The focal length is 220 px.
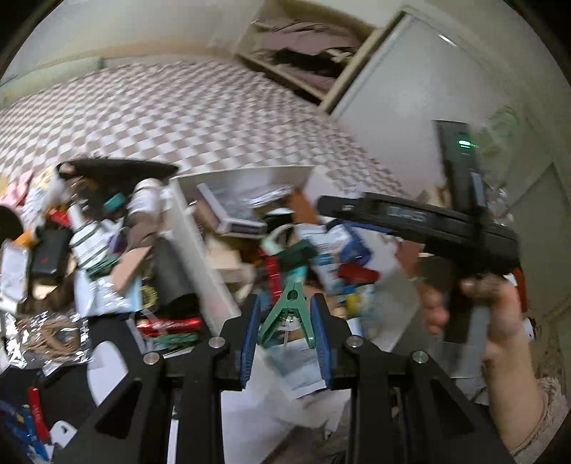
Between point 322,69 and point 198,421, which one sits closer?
point 198,421

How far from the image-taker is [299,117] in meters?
0.865

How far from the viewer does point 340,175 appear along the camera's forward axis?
2.241 ft

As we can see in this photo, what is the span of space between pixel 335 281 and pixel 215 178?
8.20 inches

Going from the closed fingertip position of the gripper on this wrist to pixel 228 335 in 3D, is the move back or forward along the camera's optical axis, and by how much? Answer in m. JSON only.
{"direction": "back", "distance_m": 0.048}

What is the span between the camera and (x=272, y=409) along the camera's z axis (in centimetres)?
19.1

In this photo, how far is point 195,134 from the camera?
48.1 centimetres

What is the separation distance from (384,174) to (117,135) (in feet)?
3.306

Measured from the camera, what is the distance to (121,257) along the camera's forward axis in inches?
8.92

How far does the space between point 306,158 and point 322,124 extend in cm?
43.0

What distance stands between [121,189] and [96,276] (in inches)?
6.31

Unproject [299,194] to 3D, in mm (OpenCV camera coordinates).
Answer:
(25, -80, 345)

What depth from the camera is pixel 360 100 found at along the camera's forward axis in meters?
0.865

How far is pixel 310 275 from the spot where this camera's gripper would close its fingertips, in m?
0.137

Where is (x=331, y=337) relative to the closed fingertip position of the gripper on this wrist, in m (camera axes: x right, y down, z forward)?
(0.019, 0.002, -0.051)

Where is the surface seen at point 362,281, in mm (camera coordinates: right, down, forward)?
(113, 53, 295)

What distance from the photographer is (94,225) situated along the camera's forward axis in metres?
0.216

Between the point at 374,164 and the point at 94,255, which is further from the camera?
the point at 374,164

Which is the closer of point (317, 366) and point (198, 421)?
point (198, 421)

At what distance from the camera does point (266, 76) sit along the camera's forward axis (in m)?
1.057

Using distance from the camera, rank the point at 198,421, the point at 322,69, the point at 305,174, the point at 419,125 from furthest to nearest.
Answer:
the point at 322,69 > the point at 419,125 > the point at 305,174 > the point at 198,421

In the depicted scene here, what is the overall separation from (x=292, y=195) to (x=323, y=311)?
0.815ft

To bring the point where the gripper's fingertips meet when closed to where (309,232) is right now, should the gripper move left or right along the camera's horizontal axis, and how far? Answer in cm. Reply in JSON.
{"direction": "right", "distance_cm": 3.5}

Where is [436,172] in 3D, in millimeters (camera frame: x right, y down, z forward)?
(707, -330, 790)

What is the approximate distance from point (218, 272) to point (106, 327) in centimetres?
17.1

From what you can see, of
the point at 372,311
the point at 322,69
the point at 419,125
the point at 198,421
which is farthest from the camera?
the point at 322,69

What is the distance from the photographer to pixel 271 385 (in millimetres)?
161
